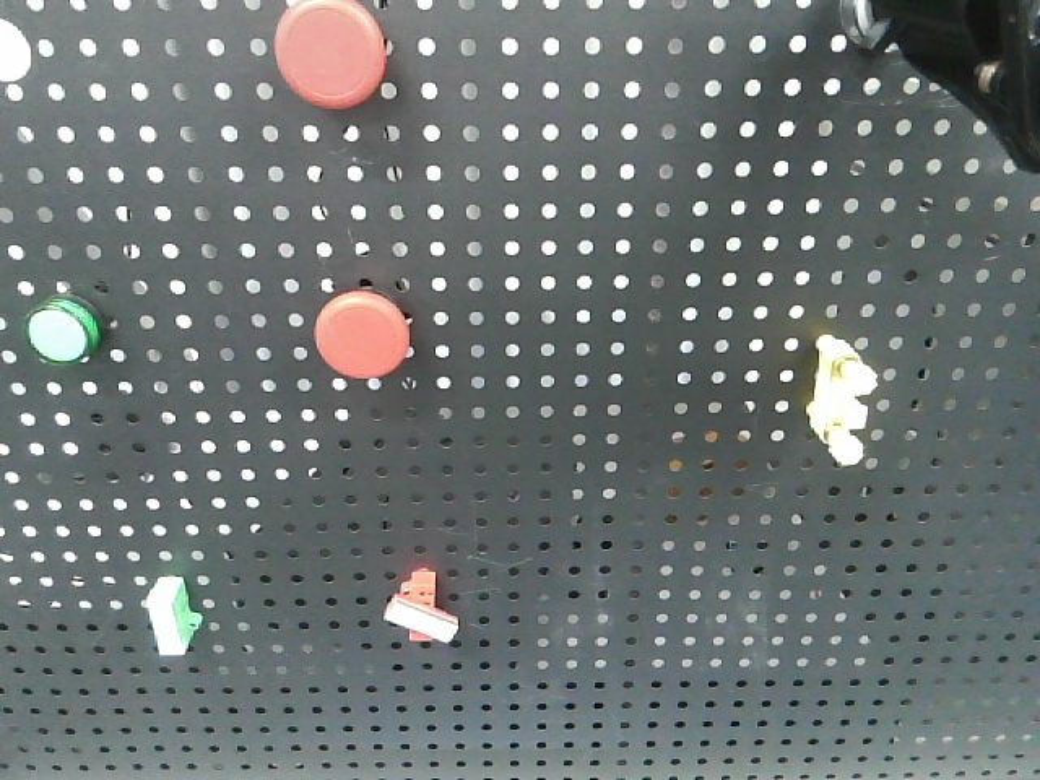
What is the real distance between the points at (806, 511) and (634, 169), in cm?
19.5
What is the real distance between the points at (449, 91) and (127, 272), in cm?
15.8
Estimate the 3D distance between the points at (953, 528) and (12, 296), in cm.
45.7
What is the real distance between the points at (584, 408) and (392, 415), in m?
0.089
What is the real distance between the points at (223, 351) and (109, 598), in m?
0.160
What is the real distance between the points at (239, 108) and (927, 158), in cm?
27.8
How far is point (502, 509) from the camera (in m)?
0.397
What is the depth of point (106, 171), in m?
0.321
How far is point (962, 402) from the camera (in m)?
0.379
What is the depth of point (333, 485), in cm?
38.6
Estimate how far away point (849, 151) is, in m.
0.328
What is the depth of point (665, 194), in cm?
33.1
